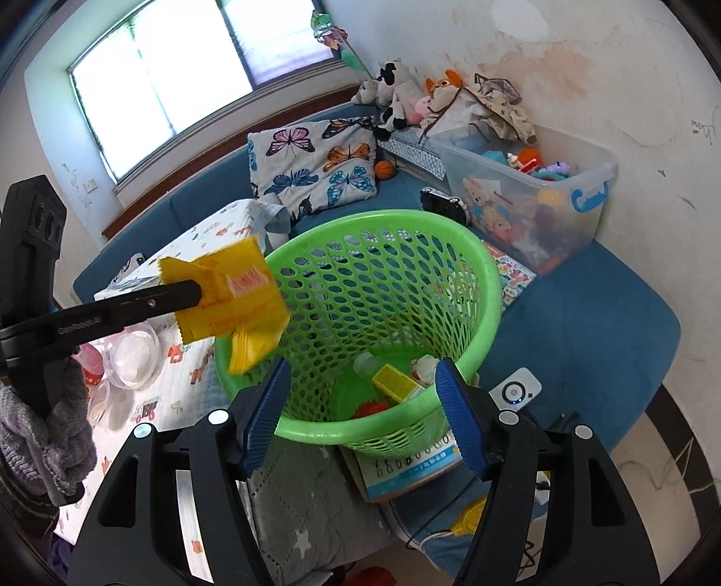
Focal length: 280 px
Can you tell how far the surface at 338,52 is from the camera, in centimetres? Roughly 149.9cm
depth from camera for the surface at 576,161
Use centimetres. Roughly 49.6cm
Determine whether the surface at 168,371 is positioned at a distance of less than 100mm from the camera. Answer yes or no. No
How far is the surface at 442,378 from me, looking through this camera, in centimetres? Roughly 11.3cm
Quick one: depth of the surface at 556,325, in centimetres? Roughly 44.3cm
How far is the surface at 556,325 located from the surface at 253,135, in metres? Roughly 1.327m
